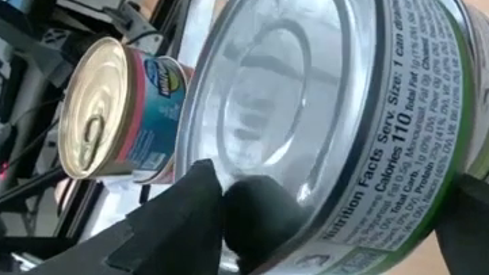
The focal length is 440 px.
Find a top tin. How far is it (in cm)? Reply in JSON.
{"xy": [98, 99], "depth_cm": 26.8}
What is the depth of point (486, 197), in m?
0.085
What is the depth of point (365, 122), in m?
0.081
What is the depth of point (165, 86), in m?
0.258
